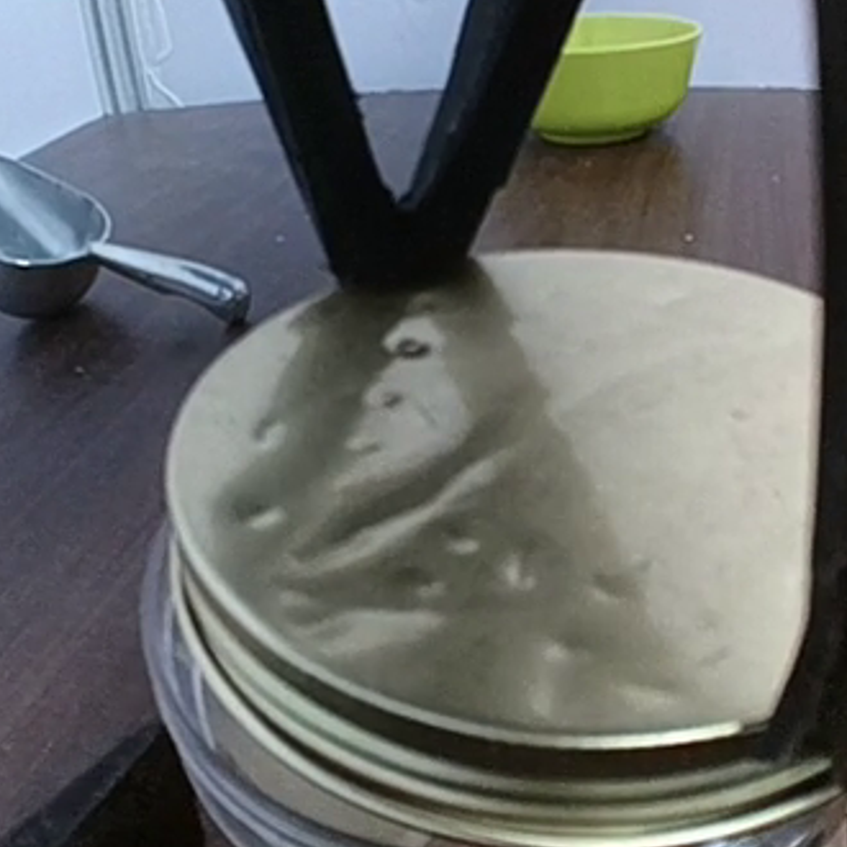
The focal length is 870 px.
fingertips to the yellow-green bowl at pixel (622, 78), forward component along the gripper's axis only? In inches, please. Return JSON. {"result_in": 12.9}
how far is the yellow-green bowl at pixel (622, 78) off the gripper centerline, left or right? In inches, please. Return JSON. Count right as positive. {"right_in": 1.7}
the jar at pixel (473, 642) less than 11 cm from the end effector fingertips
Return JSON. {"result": true}
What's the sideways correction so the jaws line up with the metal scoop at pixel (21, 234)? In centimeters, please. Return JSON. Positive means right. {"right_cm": -19.7}
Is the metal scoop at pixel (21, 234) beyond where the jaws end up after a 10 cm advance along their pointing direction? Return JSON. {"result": true}
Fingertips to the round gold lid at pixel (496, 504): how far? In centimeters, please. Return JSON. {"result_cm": 4.5}
